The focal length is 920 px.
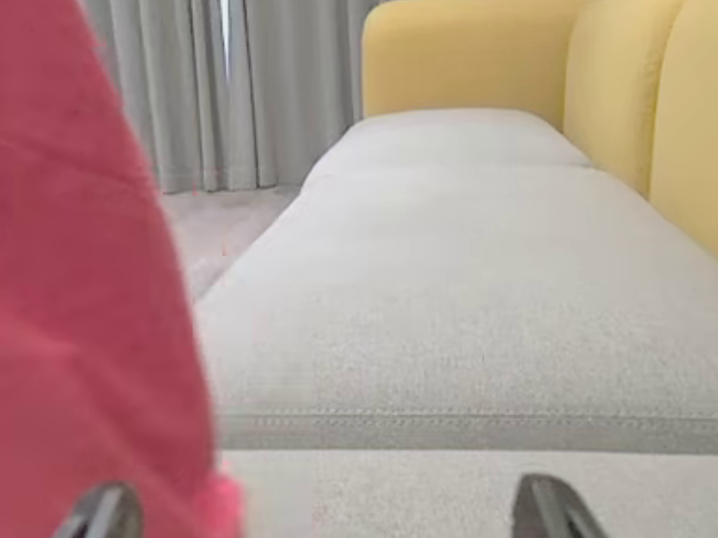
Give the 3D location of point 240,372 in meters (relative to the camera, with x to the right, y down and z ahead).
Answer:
(-0.089, 0.077, 0.679)

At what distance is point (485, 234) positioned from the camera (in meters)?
1.024

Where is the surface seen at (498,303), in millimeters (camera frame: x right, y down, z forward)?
(113, 30, 765)

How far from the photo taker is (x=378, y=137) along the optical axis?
2.222m

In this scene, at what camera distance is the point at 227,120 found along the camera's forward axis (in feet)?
12.437

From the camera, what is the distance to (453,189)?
1298 mm

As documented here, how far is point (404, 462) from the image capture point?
1.537ft

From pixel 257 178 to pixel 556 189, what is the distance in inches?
102.92

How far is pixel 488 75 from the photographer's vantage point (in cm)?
278.9

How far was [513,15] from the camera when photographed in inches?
108.43

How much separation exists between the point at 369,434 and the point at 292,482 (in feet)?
0.675

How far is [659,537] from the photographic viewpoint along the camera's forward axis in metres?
0.374

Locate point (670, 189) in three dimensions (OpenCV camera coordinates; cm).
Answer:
(46.5, -11.4, 144.7)

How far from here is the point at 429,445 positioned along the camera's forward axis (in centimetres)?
63.0
